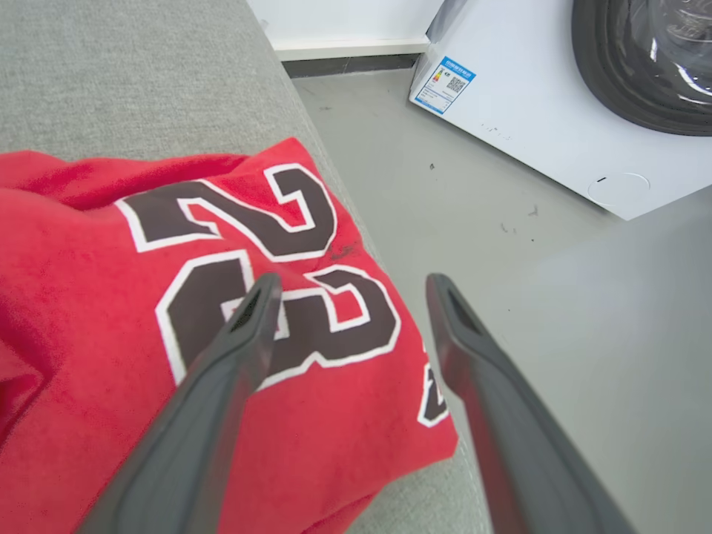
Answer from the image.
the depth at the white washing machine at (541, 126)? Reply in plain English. I'd estimate 0.742 meters.
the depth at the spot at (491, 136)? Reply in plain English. I'd estimate 0.761 meters.
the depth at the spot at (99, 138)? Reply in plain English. I'd estimate 0.146 meters.
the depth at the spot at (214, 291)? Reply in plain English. I'd estimate 0.106 meters.
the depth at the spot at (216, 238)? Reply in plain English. I'd estimate 0.113 meters.
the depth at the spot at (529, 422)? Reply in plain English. I'd estimate 0.063 meters.
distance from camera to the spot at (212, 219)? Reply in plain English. It's about 0.117 meters away.
